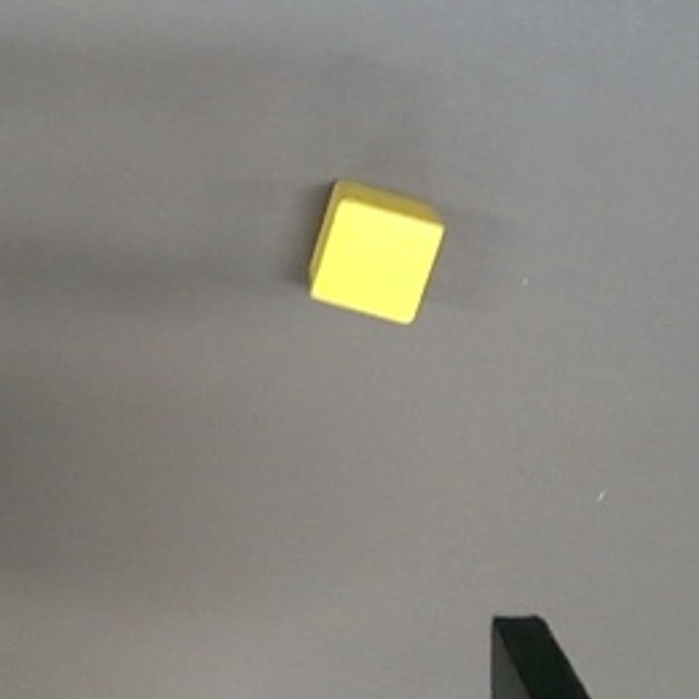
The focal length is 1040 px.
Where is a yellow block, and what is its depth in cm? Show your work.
Location: (376, 245)
Endpoints: (319, 236), (429, 268)
Size in pixels = sqrt((429 - 319)^2 + (268 - 236)^2) = 115 px
Actual size ≈ 5.3 cm
Distance from the camera = focal length * actual size / size in pixels = 1040 * 5.3 / 115 = 47.9 cm
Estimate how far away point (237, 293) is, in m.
0.534
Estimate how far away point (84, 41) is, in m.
0.503
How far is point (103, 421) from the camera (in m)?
0.557
